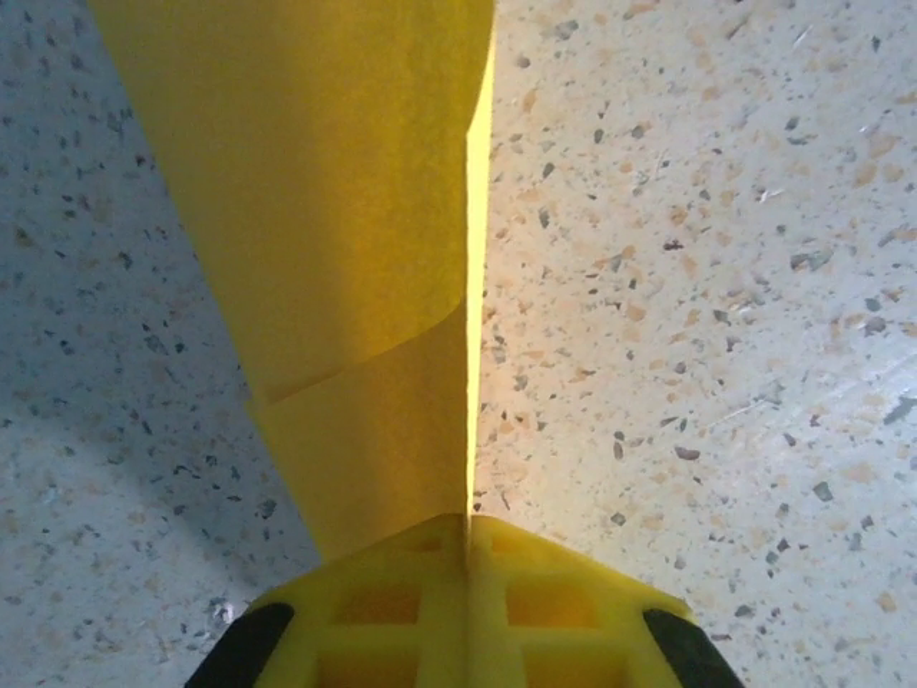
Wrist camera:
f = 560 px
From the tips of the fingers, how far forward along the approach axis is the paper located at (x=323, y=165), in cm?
I'd say 3.7 cm.
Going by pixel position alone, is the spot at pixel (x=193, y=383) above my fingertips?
Yes.
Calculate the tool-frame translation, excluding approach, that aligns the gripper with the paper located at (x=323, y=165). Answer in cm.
You'd move 2.7 cm to the left and 5.6 cm up.
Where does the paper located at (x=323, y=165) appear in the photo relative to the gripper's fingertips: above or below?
In the photo, the paper located at (x=323, y=165) is above the gripper's fingertips.
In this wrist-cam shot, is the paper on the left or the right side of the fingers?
That's left.
